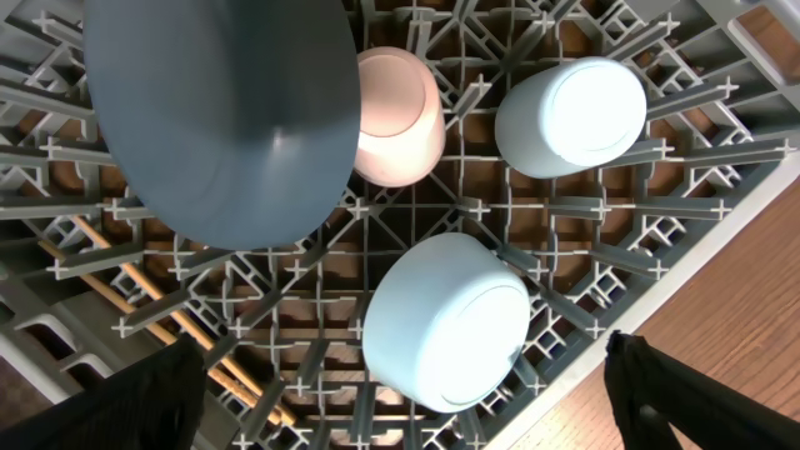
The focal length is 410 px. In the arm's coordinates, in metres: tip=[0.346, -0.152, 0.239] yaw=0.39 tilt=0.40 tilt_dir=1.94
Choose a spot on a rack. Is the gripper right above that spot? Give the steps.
Rack: at (600, 250)
Where the gripper would land: (395, 273)
Offset right in the picture ≈ 0.162 m
Offset up in the picture ≈ 0.008 m
Picture right, in the arm's axes = (cos(yaw), sin(yaw)) = (cos(0.39), sin(0.39)) = (0.925, 0.380)
Picture up, in the arm's axes = (-sin(yaw), cos(yaw)) = (-0.380, 0.925)
Move = offset right · picture right + offset up · picture up = 0.162 · (0.925, 0.380) + 0.008 · (-0.380, 0.925) = (0.147, 0.069) m
New position = tip + move = (0.346, -0.152) + (0.147, 0.069) = (0.493, -0.083) m
Distance to move = √(0.147² + 0.069²) = 0.162 m
Lined up (within 0.02 m)? 0.162 ≥ 0.02, so no
